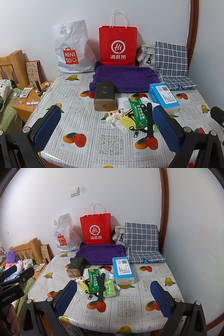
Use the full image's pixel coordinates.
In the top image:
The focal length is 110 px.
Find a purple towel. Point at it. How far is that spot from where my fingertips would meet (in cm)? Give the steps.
Where the fingertips would meet: pixel (106, 103), depth ≈ 13.1 cm
Purple towel: pixel (123, 79), depth ≈ 62.1 cm
Forward = object depth - fingertip depth = 62.1 - 13.1 = 49.0 cm
Right of the fingertips ≈ 9.3 cm
Down from the fingertips ≈ -0.8 cm
Total distance = sqrt(forward^2 + right^2 + down^2) = sqrt(49.0^2 + 9.3^2 + (-0.8)^2) = 49.9 cm
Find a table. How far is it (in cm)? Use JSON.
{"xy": [91, 138], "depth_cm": 32.7}
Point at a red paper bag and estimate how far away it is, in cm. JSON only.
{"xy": [118, 45], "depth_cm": 64.7}
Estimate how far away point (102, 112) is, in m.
0.43
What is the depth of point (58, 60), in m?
0.64
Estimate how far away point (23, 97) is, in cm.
69.7
